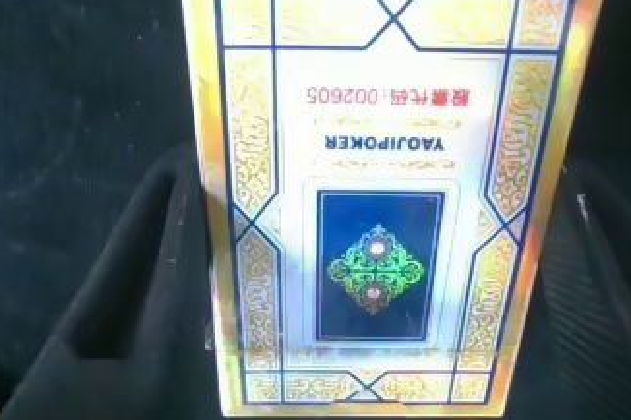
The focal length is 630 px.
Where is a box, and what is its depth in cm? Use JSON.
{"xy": [388, 49], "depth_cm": 10.2}
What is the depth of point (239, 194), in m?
0.12
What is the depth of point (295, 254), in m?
0.12
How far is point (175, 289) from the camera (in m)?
0.10
